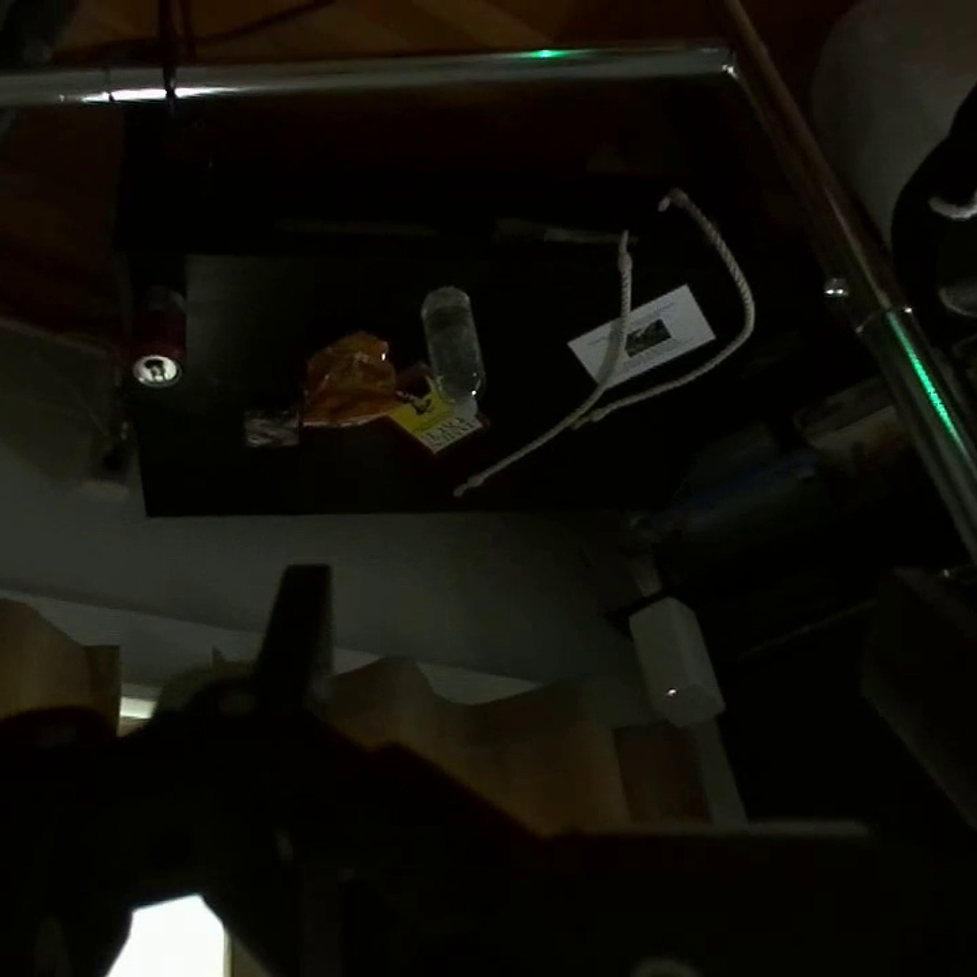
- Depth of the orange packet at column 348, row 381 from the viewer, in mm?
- 1277 millimeters
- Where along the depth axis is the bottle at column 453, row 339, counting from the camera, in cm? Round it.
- 125 centimeters
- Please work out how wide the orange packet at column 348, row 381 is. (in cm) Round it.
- 12 centimeters
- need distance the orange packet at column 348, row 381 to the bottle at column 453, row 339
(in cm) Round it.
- 15 centimeters
